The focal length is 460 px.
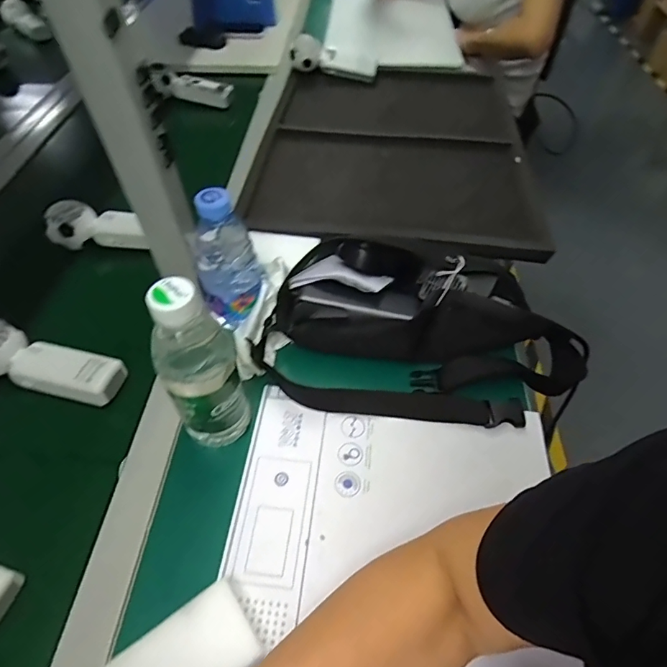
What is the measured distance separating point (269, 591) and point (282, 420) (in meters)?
0.151

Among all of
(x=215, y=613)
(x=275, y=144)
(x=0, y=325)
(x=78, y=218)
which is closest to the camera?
(x=215, y=613)

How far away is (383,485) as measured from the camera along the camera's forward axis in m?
0.412

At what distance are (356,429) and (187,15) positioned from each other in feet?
3.887

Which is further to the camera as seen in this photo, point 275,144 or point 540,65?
point 540,65

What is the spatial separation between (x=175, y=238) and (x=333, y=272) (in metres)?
0.160

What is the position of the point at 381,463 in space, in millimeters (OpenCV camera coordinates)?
(44, 121, 424)

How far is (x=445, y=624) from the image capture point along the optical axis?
0.853ft

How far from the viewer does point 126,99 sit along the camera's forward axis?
0.346 m

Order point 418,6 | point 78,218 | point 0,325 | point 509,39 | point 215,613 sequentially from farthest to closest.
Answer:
point 418,6, point 509,39, point 78,218, point 0,325, point 215,613

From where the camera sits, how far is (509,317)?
453mm

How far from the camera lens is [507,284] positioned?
0.491m

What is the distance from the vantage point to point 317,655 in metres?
0.236

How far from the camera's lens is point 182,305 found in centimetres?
30.8

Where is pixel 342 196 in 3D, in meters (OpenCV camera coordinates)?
(0.014, -0.207, 0.693)

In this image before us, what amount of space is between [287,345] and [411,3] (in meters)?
1.217

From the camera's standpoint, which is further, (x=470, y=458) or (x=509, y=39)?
(x=509, y=39)

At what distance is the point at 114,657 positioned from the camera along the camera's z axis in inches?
12.71

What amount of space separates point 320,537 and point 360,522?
1.44 inches

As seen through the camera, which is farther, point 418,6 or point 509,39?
point 418,6

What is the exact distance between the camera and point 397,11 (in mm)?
1233

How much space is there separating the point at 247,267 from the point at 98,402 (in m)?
0.203

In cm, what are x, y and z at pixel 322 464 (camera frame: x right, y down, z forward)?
(-1.0, 12.2, 42.6)
